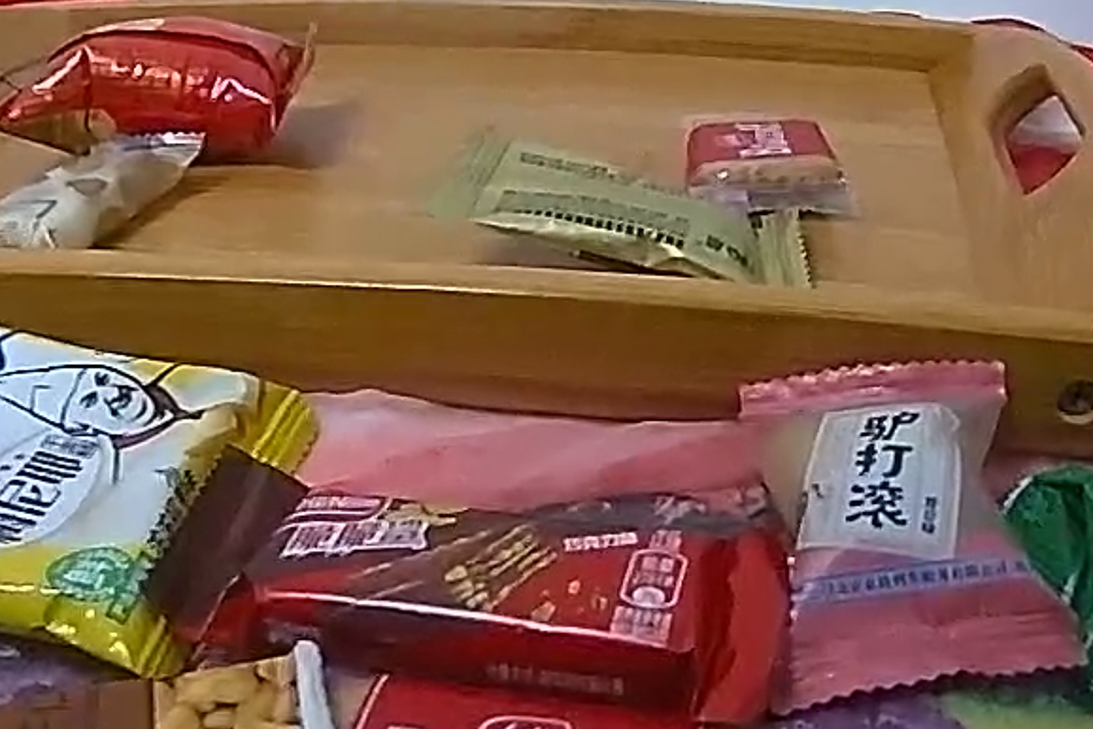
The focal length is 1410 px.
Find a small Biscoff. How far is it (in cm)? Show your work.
Pixel: (759, 152)
Opposite edges: (686, 167), (840, 167)
Size in pixels = 840 - 686 = 154 px
Actual size ~ 3.6 cm
Depth = focal length * actual size / size in pixels = 1410 * 3.6 / 154 = 33.0 cm
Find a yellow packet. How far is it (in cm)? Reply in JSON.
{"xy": [23, 482], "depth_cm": 22.1}
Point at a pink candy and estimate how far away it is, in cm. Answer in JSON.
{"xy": [882, 520], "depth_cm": 20.4}
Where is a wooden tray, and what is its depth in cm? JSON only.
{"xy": [306, 322], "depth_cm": 25.5}
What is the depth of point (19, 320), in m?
0.27
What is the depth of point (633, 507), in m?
0.23
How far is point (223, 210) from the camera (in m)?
0.33
